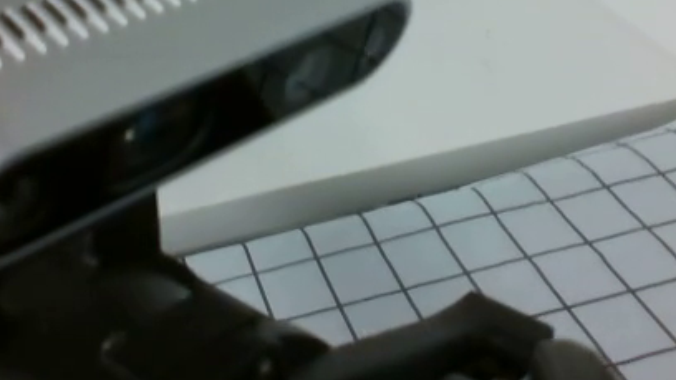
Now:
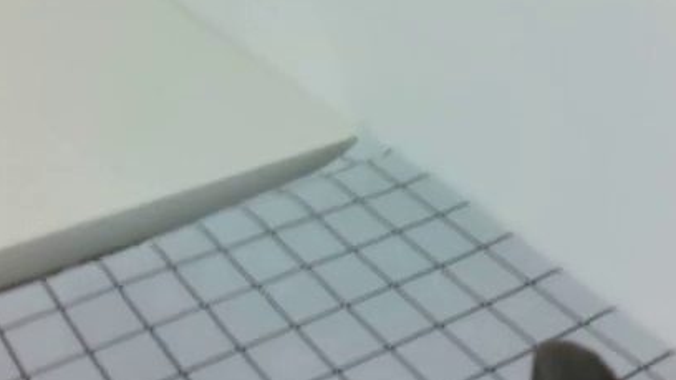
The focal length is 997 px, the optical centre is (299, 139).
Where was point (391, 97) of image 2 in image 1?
out of view
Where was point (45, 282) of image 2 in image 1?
[361, 216]
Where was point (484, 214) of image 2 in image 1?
out of view
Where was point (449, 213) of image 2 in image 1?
out of view
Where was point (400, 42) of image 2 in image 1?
out of view
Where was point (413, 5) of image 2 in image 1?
out of view
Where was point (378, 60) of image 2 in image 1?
out of view
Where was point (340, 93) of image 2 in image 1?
out of view
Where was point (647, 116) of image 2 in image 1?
out of view
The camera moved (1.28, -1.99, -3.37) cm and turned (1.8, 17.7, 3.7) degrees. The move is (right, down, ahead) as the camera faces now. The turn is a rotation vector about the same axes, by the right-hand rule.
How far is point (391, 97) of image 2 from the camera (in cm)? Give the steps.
In image 1: out of view, so can't triangulate
Depth by eye: about 71.7 cm
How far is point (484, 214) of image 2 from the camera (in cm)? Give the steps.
In image 1: out of view, so can't triangulate
Depth by eye: about 67.9 cm
